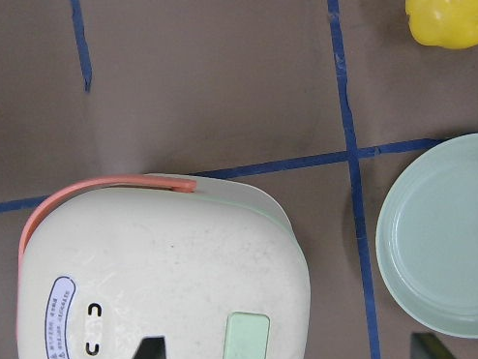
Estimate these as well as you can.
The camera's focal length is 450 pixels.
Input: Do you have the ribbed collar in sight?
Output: no
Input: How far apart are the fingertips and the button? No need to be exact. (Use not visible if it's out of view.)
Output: 0.12 m
